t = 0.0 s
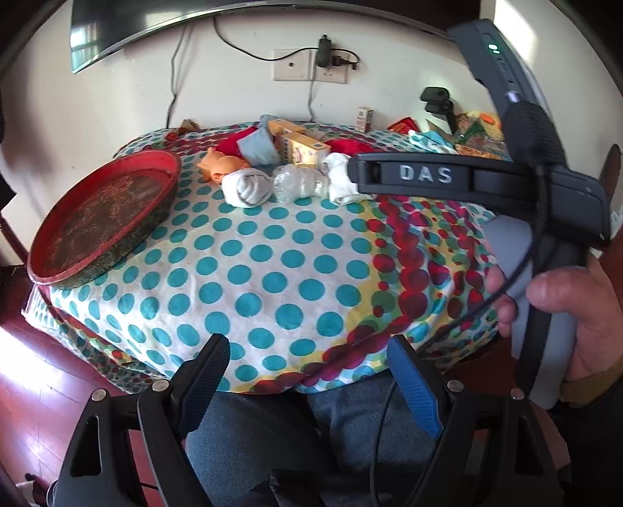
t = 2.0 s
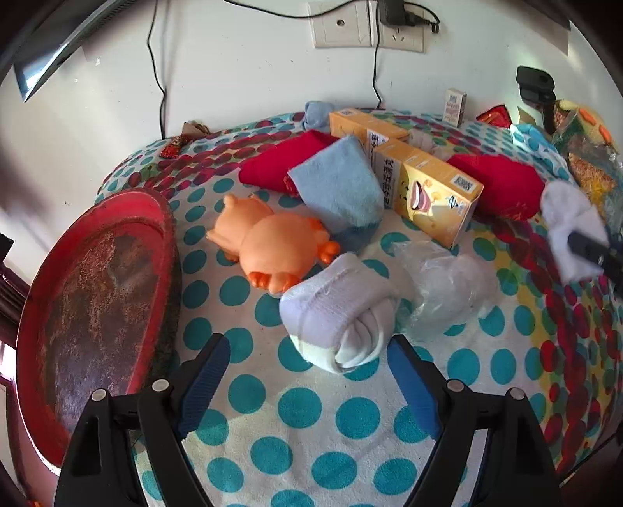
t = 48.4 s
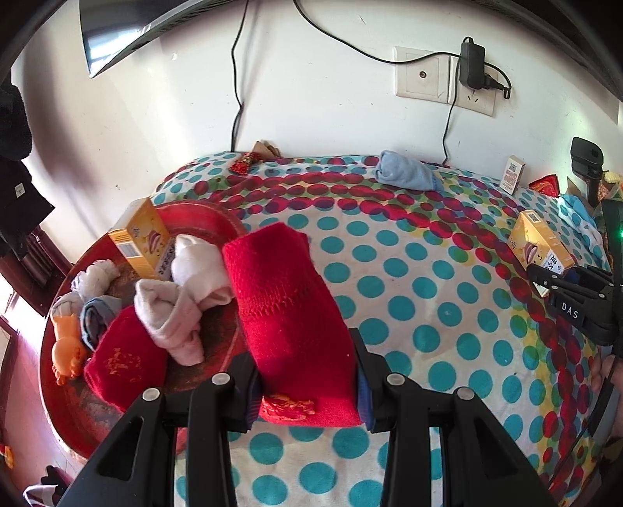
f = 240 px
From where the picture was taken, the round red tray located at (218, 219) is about 24.9 cm away.
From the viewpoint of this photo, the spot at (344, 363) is 8.6 cm away.
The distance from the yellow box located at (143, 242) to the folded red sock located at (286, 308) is 19.3 cm.
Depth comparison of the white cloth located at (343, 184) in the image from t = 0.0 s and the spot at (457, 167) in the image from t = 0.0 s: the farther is the white cloth located at (343, 184) in the image from t = 0.0 s.
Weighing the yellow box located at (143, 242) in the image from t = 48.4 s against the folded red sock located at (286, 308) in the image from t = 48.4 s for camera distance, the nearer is the folded red sock.
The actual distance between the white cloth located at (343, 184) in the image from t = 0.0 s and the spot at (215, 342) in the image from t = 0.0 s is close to 25.1 cm.
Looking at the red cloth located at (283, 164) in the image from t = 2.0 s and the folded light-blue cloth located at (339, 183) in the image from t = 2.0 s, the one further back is the red cloth.
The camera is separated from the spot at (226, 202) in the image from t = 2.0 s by 14.6 cm.
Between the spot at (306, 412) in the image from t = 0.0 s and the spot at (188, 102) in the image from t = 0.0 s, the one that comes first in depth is the spot at (306, 412) in the image from t = 0.0 s.
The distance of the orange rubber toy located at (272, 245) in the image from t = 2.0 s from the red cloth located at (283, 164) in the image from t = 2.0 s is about 9.7 cm.
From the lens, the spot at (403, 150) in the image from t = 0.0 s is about 45.6 cm away.
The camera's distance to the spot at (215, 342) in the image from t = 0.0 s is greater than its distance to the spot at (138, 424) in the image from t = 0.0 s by 4.3 cm.
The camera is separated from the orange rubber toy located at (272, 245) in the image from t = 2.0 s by 13.2 cm.
